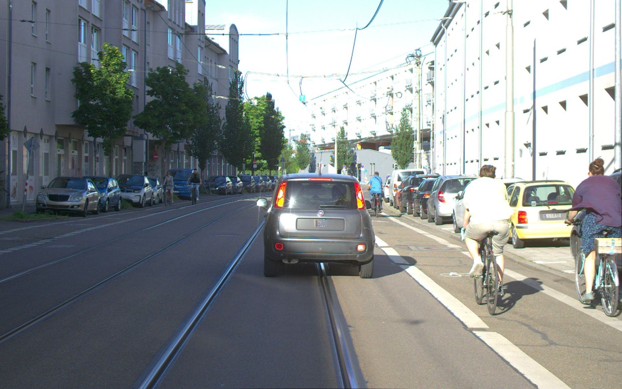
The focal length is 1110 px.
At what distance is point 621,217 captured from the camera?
40.5 feet

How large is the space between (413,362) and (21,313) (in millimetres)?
4888

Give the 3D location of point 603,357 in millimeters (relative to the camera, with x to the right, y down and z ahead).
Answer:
(2628, 1476, 9897)

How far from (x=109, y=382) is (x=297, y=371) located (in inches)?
57.2

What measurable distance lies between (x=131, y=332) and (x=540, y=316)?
15.5ft

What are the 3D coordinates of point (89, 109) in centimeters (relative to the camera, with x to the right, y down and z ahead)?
(-1034, -378, 5232)

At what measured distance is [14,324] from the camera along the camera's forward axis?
36.6 ft

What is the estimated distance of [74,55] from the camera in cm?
5277

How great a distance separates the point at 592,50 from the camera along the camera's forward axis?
3095cm

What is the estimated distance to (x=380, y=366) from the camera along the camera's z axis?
29.6ft

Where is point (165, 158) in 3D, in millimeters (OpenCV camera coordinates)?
(-10235, -2267, 79330)

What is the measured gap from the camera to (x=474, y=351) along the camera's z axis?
32.3 feet

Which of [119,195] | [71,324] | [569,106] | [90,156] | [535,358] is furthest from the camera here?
[90,156]

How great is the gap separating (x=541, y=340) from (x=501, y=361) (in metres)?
1.50

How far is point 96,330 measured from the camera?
35.2 ft

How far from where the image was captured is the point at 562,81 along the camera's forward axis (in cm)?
3462

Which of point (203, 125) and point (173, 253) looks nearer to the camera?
point (173, 253)

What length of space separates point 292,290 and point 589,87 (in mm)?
19111

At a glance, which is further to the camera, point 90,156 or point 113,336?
point 90,156

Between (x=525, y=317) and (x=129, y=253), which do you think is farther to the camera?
(x=129, y=253)

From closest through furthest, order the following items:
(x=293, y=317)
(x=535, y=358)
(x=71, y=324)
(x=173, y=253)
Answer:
(x=535, y=358) < (x=71, y=324) < (x=293, y=317) < (x=173, y=253)

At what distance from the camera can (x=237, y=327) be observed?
434 inches

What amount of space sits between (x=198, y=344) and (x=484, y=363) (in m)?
2.63
